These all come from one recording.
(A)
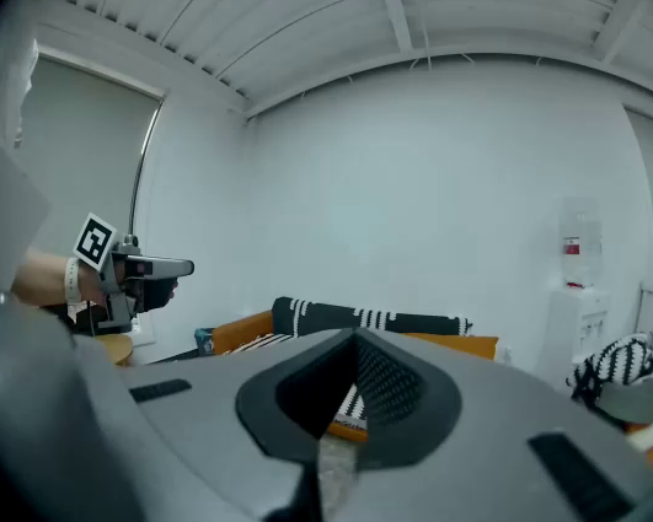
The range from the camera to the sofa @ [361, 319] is 4 ft.
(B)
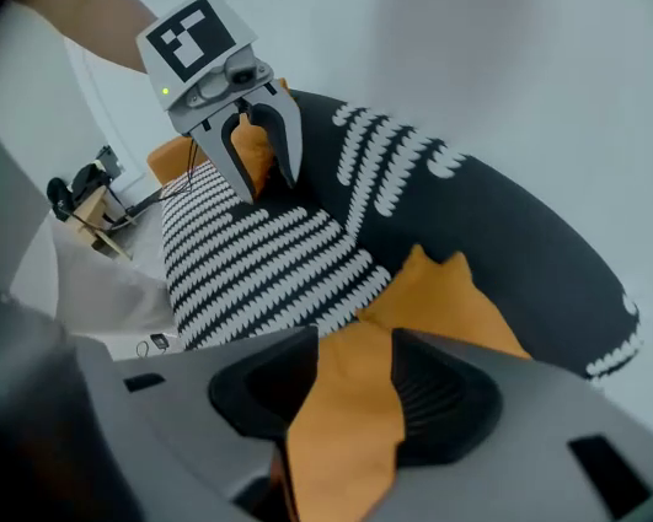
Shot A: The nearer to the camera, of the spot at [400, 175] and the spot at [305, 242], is the spot at [400, 175].
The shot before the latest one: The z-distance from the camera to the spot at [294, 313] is 5 ft.
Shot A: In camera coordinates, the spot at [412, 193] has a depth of 4 ft.
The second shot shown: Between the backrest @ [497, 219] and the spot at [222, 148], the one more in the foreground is the spot at [222, 148].
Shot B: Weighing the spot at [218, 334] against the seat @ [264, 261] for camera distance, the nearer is the spot at [218, 334].
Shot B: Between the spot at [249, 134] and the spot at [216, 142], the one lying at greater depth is the spot at [249, 134].
